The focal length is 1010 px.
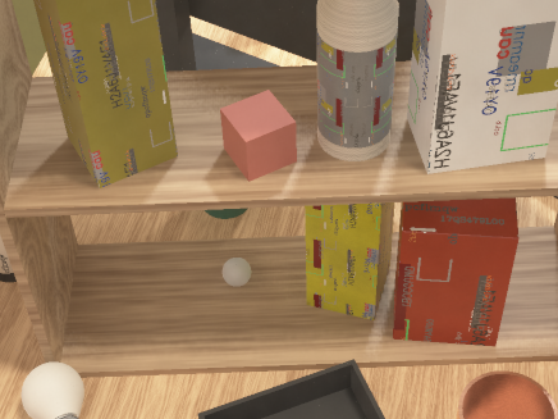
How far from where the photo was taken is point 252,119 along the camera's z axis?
775mm

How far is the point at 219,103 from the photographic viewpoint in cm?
85.4

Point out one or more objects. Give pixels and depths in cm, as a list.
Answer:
- bottle [356,58]: 72.4 cm
- ball [236,272]: 99.2 cm
- box [453,269]: 87.8 cm

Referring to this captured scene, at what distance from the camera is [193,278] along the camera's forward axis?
1.02 m

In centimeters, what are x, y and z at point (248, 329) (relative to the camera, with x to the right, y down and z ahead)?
(-2.9, 11.6, 97.7)

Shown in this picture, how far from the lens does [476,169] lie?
793 millimetres

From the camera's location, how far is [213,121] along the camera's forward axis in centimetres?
83.9

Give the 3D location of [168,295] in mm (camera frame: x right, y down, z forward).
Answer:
(-110, 85, 1008)

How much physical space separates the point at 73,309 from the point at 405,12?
433 millimetres

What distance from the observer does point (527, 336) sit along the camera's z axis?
963mm

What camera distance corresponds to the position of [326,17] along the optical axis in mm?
713

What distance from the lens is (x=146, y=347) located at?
96.7 cm

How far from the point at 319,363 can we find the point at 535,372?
200mm
